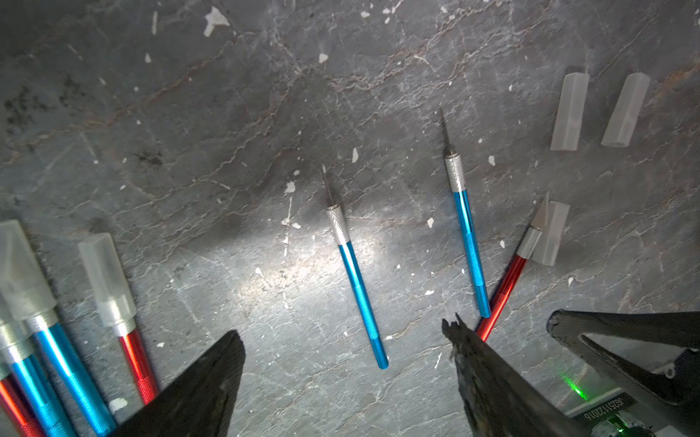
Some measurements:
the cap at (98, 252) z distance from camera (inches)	4.2
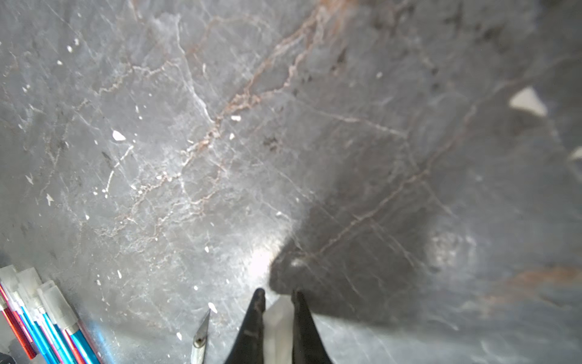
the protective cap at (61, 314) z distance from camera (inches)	7.9
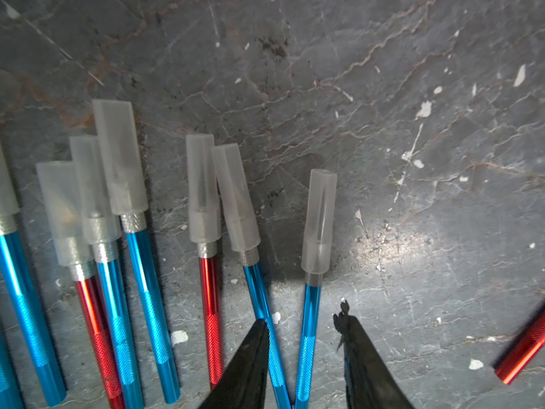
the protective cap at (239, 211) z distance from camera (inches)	3.8
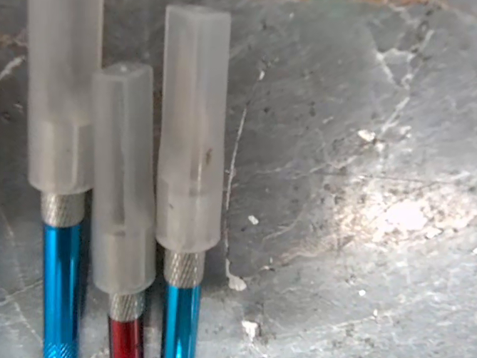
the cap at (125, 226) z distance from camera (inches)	3.7
